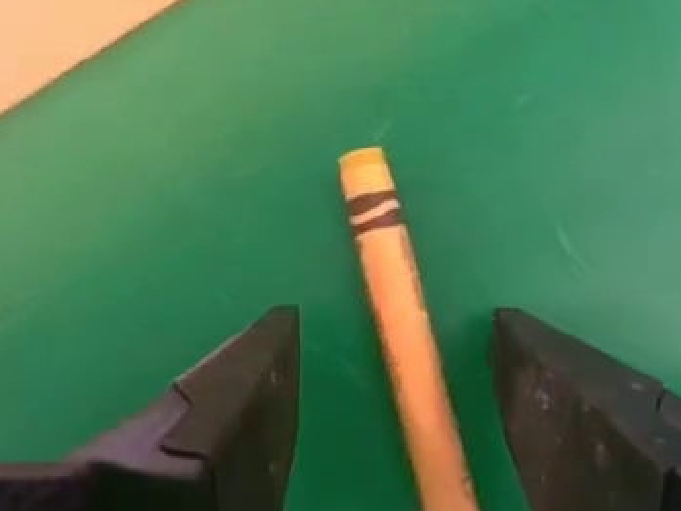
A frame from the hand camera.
**Question:** Please report the distance between the lens and the surface at (600, 98). Measure in cm. Leave out the unit.
**Answer:** 11.3

**Question:** Is it the surface at (428, 153) or the surface at (580, 404) that's closer to the camera?
**Answer:** surface at (580, 404)

**Question:** Range to the yellow crayon located at (404, 336), in cm? Leave out the unit.
**Answer:** 10.7

